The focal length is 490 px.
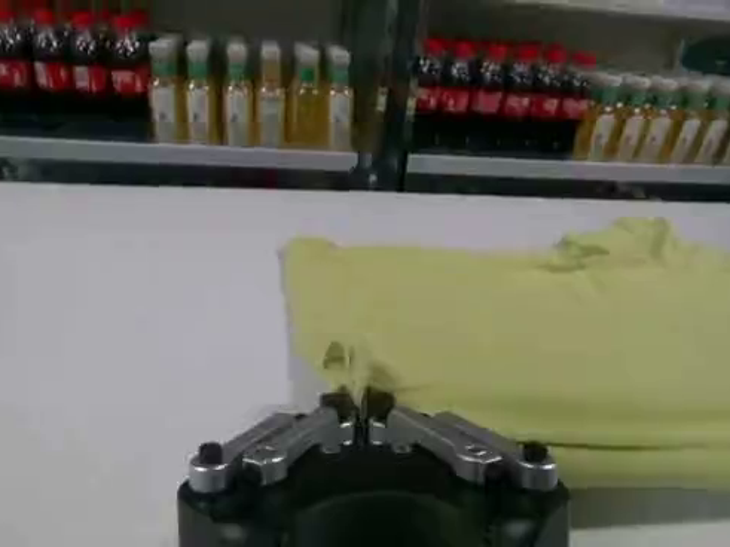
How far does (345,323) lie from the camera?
0.311 meters

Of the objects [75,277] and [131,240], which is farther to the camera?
[131,240]

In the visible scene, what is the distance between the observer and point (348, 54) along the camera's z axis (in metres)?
1.024

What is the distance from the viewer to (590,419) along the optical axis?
0.243m

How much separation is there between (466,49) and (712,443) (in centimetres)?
99.0

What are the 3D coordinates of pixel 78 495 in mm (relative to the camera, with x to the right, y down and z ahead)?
(-115, 89, 186)

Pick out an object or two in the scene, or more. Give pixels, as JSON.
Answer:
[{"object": "green cloth", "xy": [341, 360]}]

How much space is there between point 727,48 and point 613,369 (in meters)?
1.535

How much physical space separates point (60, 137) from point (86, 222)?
0.640m

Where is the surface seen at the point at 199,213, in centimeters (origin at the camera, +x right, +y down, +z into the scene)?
(-16.4, -5.9, 47.4)

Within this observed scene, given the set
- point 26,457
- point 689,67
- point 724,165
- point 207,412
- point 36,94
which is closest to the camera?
point 26,457

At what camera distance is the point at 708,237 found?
0.582m

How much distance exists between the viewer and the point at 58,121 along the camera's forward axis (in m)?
0.933

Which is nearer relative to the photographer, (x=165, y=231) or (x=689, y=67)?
(x=165, y=231)

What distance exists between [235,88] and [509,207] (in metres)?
0.648

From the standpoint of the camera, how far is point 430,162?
1.097 metres

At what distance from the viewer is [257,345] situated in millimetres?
293

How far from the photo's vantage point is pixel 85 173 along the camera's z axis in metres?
1.126
